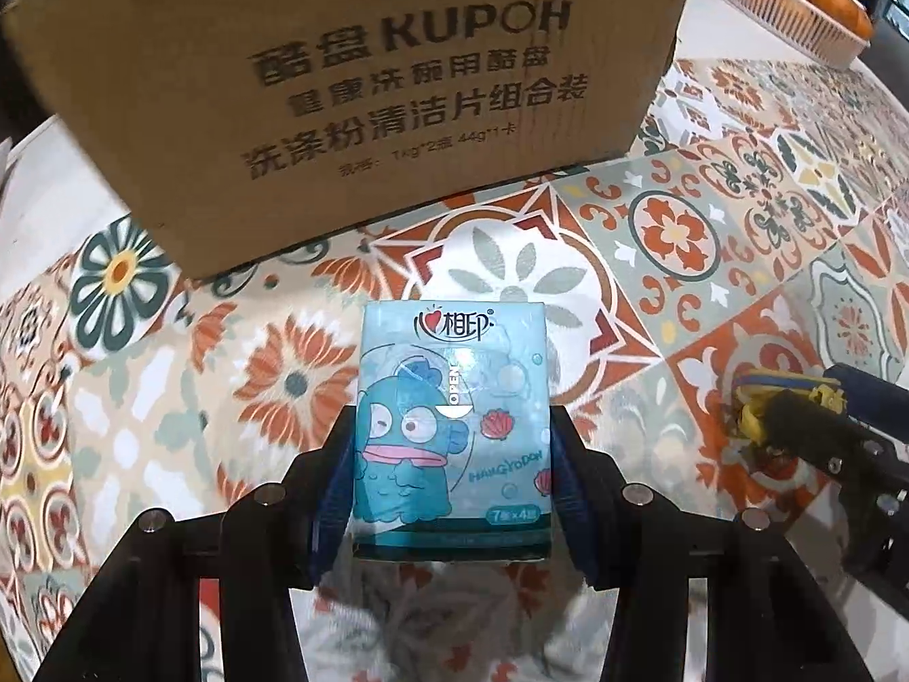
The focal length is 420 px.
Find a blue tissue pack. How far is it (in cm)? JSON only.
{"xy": [451, 459], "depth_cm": 9.8}
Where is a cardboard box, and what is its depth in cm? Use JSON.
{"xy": [308, 46], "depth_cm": 9.7}
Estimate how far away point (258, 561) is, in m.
0.057
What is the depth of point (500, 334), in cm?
11.0
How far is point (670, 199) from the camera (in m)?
0.191
